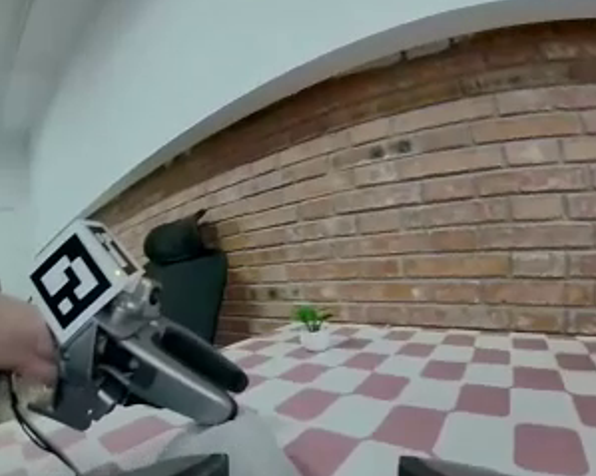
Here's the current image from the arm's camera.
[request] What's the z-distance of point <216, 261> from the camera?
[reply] I'd estimate 974 millimeters.
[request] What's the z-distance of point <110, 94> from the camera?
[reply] I'd estimate 1487 millimeters.
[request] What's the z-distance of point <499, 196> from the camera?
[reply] I'd estimate 591 millimeters.
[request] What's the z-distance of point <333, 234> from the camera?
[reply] I'd estimate 833 millimeters.
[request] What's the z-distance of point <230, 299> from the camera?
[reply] I'd estimate 1091 millimeters.
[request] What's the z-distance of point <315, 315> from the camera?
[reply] I'd estimate 594 millimeters.
